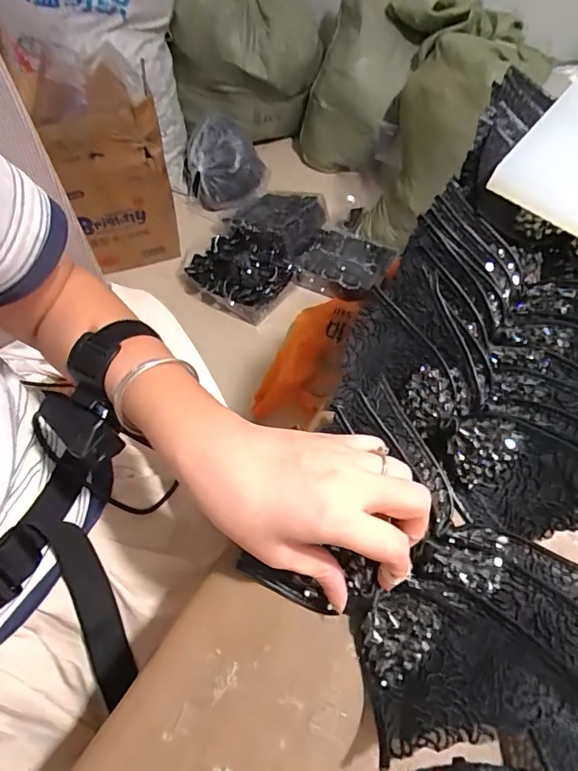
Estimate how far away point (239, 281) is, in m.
1.301
